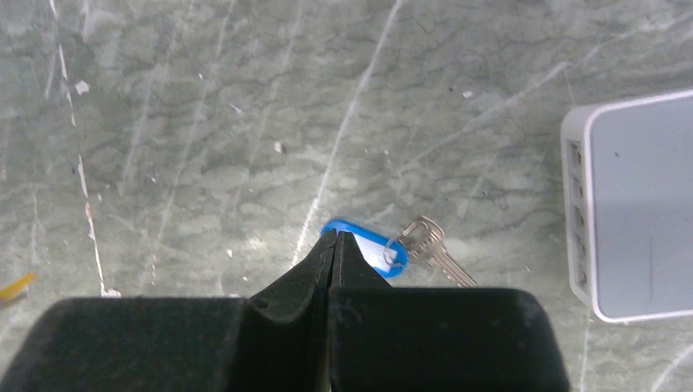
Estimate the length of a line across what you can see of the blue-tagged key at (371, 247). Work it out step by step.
Physical size ≈ 4.7 cm
Endpoints: (332, 219), (403, 269)
Size in the image = √((403 − 332)² + (269 − 219)²) = 87 px
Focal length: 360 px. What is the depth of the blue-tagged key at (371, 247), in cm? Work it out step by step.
Distance = focal length × physical size / size in the image = 360 × 4.7 / 87 = 19.4 cm
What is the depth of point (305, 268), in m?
0.099
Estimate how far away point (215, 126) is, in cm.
18.7
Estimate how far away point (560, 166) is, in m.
0.176
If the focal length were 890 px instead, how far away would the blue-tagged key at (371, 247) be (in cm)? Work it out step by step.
Distance = focal length × physical size / size in the image = 890 × 4.7 / 87 = 48.1 cm
